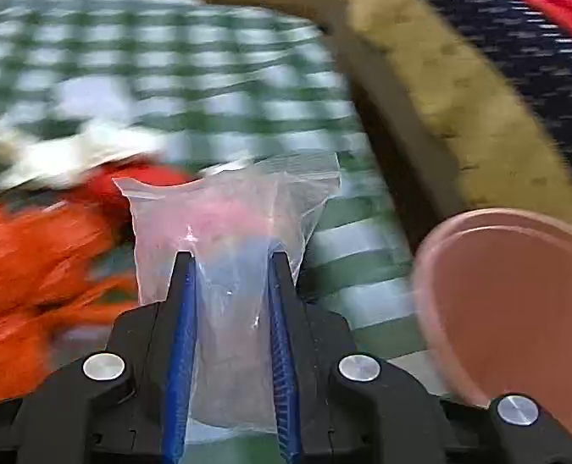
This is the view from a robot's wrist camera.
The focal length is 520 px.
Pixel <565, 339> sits 461 mm from the camera.
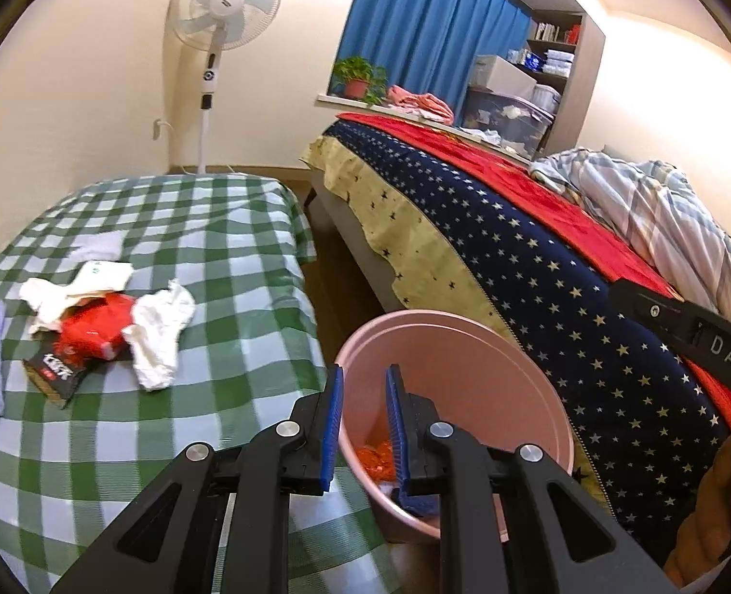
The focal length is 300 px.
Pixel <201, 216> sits 358 mm from the camera.
